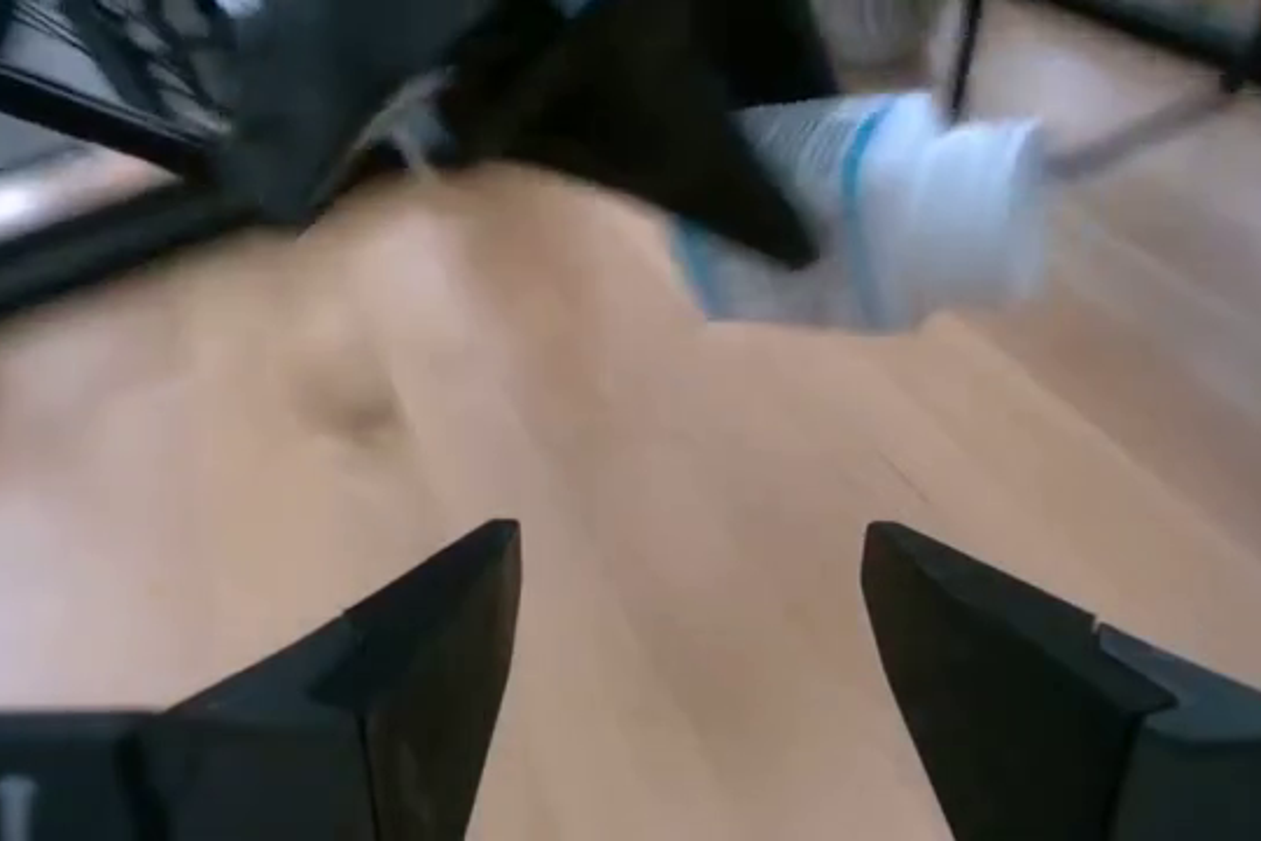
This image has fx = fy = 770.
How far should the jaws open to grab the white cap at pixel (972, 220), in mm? About 30 millimeters, judging by the image.
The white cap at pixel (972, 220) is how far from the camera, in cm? About 15.0 centimeters from the camera.
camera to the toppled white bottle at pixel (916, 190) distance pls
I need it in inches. 6.0 inches.
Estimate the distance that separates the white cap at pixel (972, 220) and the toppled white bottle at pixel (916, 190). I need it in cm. Somewhere around 1.3 centimeters.
